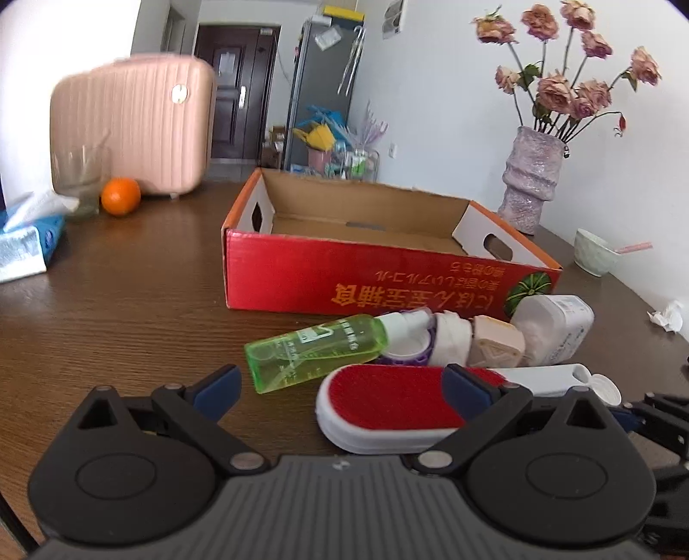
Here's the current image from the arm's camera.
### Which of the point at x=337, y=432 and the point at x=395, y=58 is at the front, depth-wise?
Should be the point at x=337, y=432.

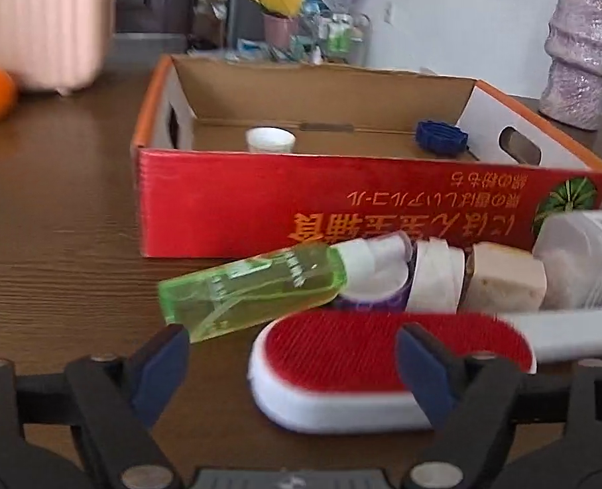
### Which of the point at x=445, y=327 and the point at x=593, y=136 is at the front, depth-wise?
Should be the point at x=445, y=327.

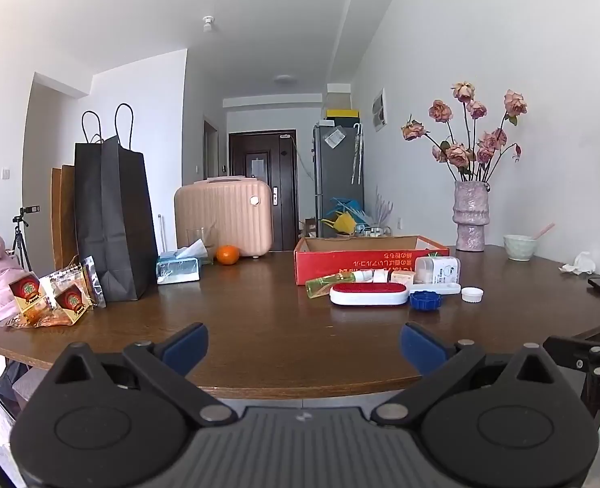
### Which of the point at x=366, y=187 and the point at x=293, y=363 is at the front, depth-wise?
Should be the point at x=293, y=363.

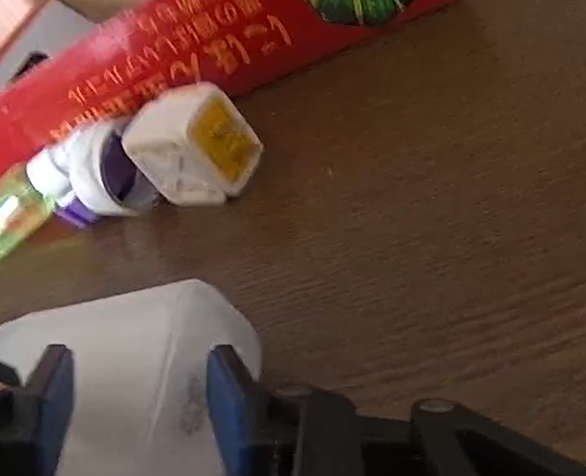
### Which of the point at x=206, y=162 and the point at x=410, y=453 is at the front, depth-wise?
Should be the point at x=410, y=453.

